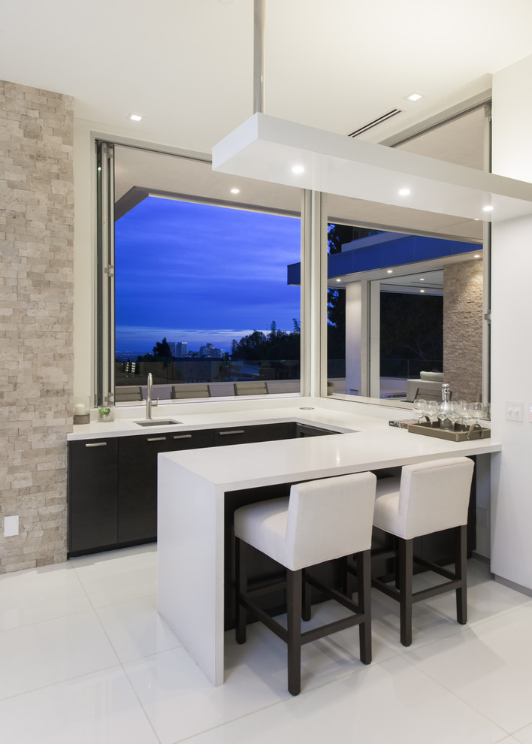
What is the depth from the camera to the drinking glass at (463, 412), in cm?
332.8
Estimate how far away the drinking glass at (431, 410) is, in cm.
350.2
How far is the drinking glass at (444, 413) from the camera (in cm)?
339.5
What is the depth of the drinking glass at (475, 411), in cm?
331.2
